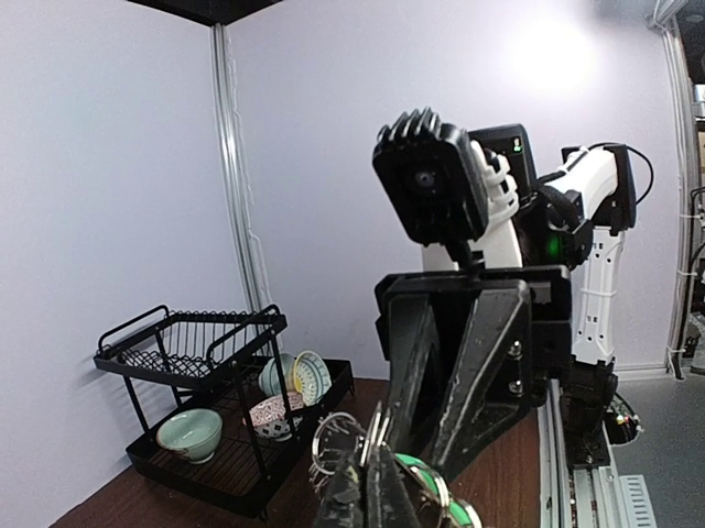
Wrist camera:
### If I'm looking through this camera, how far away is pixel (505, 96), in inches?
24.7

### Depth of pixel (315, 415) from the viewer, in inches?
24.1

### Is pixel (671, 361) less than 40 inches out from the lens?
yes

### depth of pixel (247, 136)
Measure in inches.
33.9

